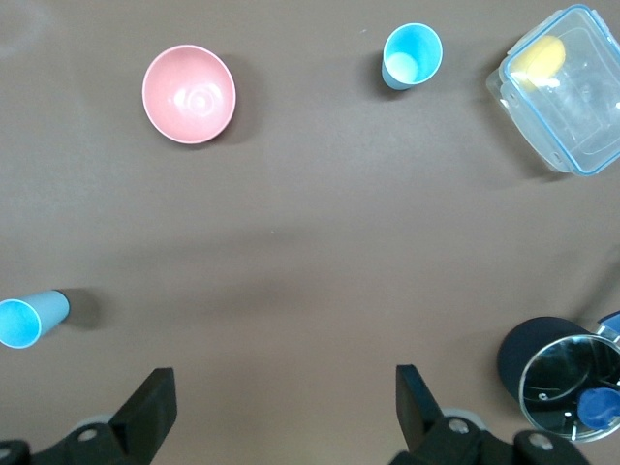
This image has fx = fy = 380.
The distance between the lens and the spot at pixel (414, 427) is 12.3cm.
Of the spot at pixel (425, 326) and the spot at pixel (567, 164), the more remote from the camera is the spot at pixel (425, 326).
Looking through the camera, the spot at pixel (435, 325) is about 62.6cm away.
